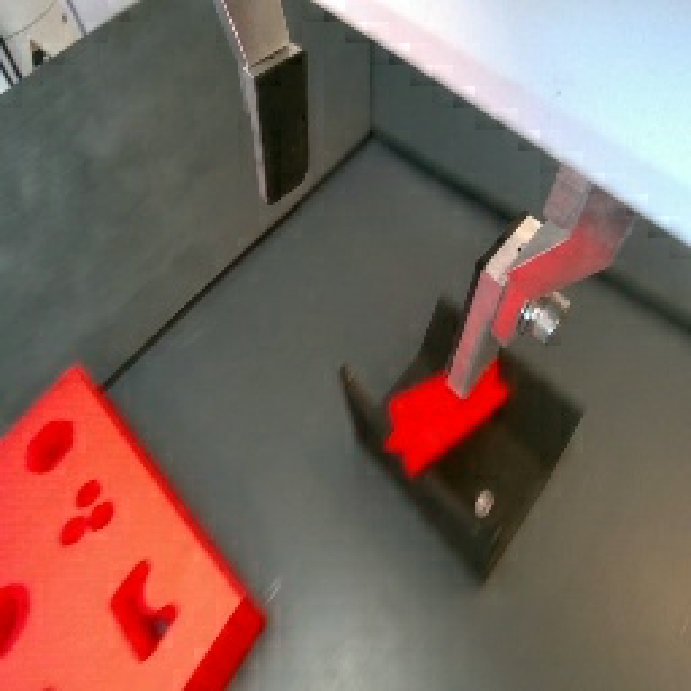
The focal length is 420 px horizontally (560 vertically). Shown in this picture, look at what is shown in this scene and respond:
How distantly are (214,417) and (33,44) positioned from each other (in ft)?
1.38

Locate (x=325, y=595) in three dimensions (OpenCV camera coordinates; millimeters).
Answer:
(-8, 127, 290)

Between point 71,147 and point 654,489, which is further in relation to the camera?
point 71,147

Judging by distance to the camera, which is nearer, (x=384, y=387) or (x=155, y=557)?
(x=155, y=557)

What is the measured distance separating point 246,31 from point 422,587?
0.858 feet

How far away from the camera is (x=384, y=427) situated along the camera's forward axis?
27.2 cm

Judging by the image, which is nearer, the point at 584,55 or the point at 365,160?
the point at 584,55

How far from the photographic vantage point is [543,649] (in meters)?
0.25

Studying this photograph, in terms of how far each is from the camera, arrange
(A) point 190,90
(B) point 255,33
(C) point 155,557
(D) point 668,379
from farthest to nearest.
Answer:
(A) point 190,90 > (D) point 668,379 > (C) point 155,557 > (B) point 255,33

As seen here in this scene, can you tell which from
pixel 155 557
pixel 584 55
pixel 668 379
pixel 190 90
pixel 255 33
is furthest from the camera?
pixel 190 90

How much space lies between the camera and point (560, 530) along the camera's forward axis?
0.921 ft

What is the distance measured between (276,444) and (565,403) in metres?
0.22

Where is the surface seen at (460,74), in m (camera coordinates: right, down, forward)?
(0.023, -0.039, 0.079)

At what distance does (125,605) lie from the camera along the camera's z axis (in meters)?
0.27

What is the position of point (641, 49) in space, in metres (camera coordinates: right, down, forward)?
(0.043, -0.032, 0.059)

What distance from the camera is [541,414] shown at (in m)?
0.29

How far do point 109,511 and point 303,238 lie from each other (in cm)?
26.6

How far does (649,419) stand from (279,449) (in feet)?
0.91

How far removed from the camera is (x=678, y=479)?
11.08 inches

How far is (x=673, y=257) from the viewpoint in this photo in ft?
1.07

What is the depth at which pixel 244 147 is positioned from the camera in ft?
1.47

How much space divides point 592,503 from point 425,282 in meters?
0.19

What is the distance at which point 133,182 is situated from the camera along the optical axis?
41.1 cm
